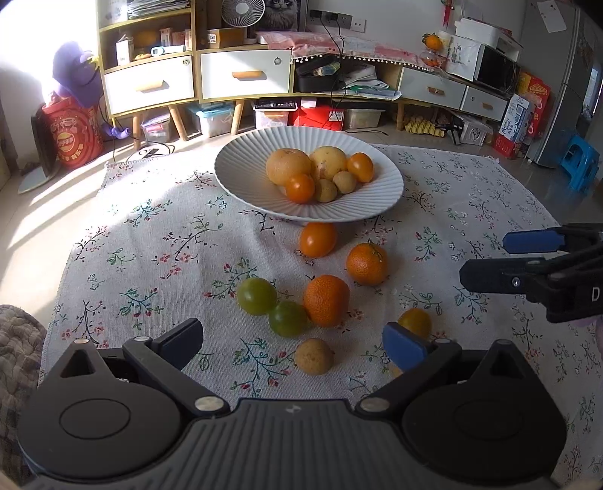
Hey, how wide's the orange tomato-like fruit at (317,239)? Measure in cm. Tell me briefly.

Something like 3.3 cm.

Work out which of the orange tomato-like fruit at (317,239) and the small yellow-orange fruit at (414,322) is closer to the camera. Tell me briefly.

Closer: the small yellow-orange fruit

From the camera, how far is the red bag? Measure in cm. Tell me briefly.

Depth: 83.4 cm.

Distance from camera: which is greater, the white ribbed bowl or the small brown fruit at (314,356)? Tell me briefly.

That would be the white ribbed bowl.

